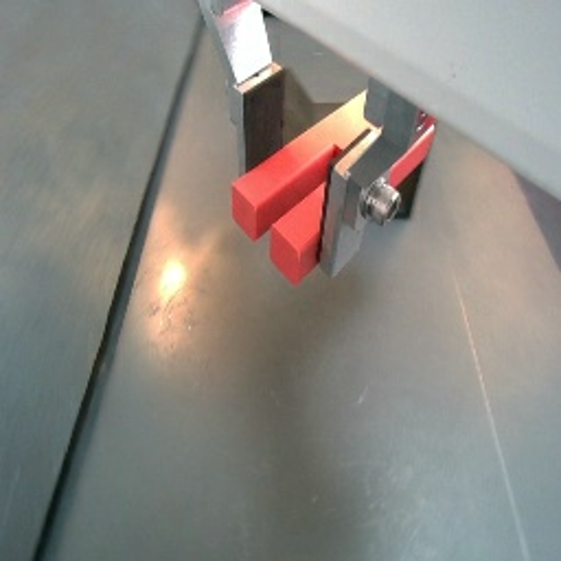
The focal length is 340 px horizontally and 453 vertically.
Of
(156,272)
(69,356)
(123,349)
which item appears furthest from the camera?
(156,272)

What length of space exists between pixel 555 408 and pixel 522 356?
0.028 meters

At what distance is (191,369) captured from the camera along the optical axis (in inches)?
9.02

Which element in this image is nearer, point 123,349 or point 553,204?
point 123,349

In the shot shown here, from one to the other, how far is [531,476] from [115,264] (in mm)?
284

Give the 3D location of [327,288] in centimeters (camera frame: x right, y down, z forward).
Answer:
(4.0, 0.3, 25.3)

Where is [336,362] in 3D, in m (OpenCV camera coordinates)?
(0.041, 0.039, 0.225)

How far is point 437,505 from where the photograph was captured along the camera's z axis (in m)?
0.183

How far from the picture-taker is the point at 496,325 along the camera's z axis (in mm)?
231

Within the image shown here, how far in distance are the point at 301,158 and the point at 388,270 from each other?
12.9cm

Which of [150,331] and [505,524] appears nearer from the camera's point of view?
[505,524]

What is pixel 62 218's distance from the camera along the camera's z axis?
24.0cm

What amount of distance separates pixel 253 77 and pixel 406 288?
16.8 centimetres

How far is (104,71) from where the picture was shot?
12.26 inches

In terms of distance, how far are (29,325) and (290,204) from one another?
0.555ft

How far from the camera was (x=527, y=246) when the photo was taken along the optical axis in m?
0.261

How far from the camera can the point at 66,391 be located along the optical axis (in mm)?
207

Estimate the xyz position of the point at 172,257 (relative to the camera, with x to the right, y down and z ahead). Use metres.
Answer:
(-0.082, -0.015, 0.275)

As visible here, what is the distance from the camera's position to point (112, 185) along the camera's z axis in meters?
0.278

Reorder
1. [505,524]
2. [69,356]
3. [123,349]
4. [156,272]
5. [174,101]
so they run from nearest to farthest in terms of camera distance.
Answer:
[505,524] → [69,356] → [123,349] → [156,272] → [174,101]

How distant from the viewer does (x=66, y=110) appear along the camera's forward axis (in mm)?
271

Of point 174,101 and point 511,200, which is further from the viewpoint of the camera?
point 174,101

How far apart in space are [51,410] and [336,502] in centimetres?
16.8
